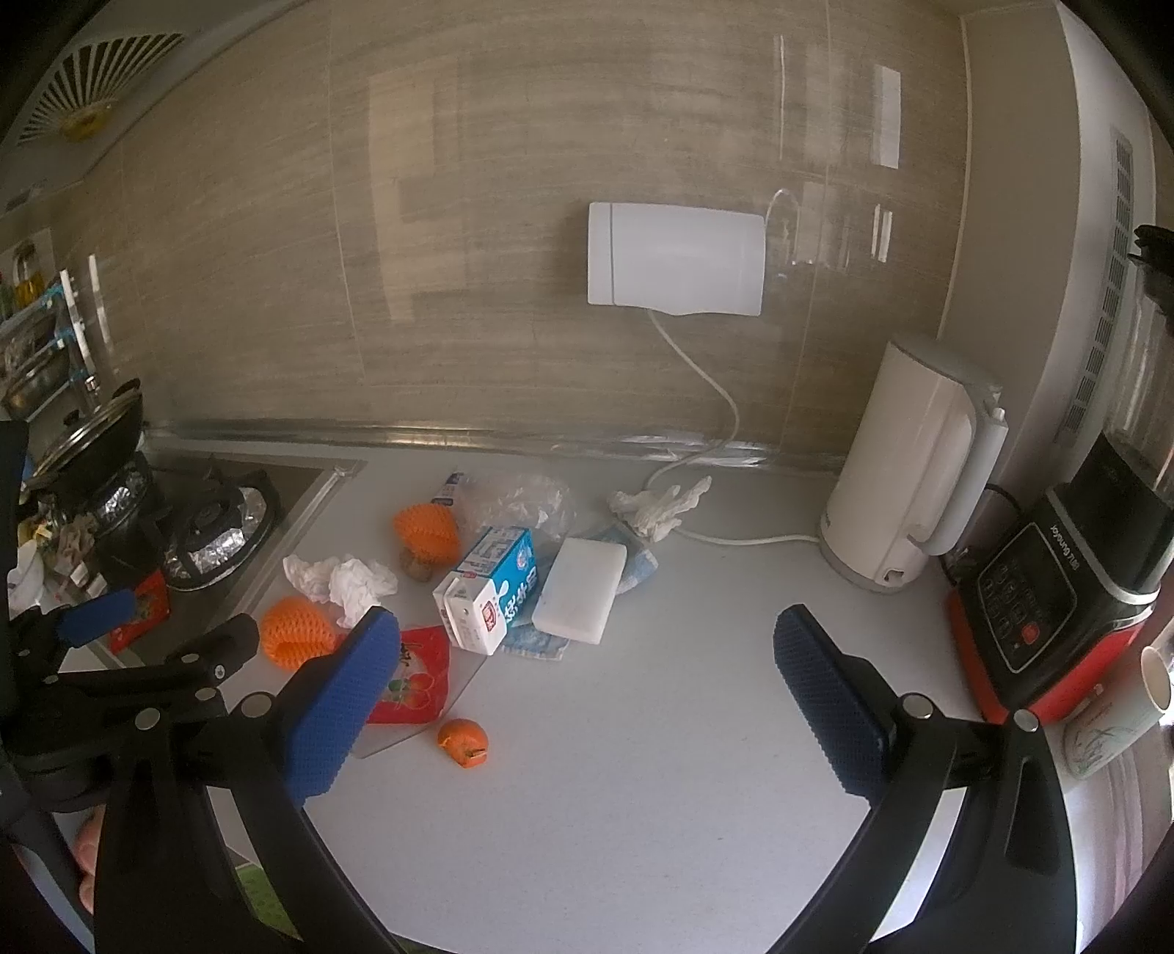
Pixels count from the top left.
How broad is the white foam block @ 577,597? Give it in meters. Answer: 0.061m
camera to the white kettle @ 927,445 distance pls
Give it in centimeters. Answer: 31.7cm
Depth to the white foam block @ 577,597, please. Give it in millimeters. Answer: 380mm
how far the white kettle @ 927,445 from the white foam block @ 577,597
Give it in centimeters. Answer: 34.2cm
